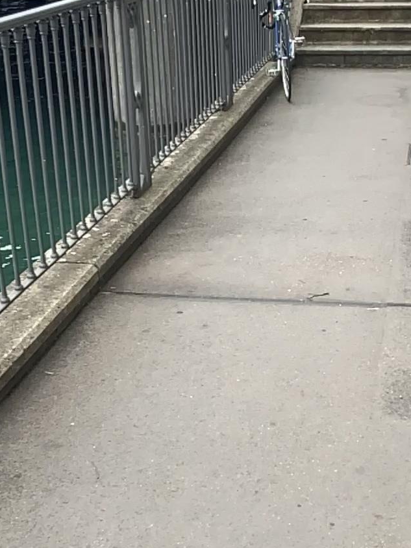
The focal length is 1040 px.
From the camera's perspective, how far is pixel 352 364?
3584 millimetres

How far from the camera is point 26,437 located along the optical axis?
3.17 meters

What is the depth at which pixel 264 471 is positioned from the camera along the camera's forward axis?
2935 mm

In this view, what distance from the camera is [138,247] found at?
190 inches

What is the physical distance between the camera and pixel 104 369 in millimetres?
3621

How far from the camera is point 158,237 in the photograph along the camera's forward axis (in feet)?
16.1

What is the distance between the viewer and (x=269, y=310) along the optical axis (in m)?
4.07

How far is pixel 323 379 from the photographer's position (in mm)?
3483

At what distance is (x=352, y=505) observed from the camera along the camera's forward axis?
2750 mm
